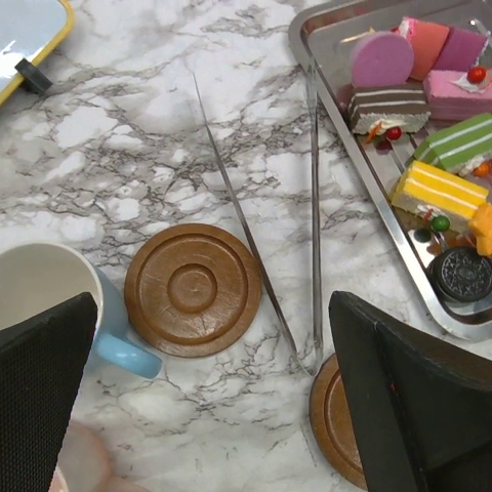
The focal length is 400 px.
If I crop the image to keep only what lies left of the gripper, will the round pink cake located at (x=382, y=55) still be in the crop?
No.
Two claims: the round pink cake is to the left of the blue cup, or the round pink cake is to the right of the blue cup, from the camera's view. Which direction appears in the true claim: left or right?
Right.
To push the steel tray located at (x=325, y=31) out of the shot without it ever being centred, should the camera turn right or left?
Left.
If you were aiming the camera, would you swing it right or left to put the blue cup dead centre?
Left.
